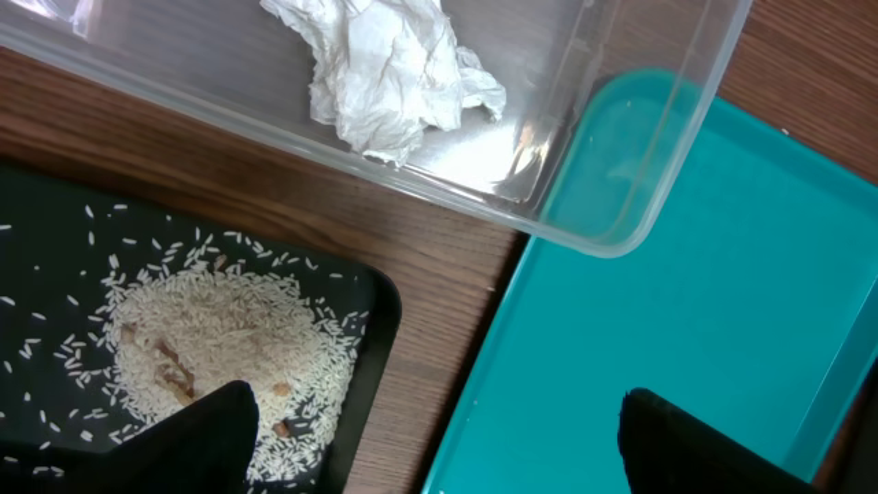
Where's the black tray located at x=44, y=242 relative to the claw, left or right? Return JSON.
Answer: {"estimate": "left"}
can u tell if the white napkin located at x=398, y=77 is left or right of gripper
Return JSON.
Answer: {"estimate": "left"}
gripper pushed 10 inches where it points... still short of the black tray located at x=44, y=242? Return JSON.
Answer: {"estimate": false}
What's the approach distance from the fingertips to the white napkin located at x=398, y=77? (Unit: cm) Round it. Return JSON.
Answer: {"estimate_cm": 16}
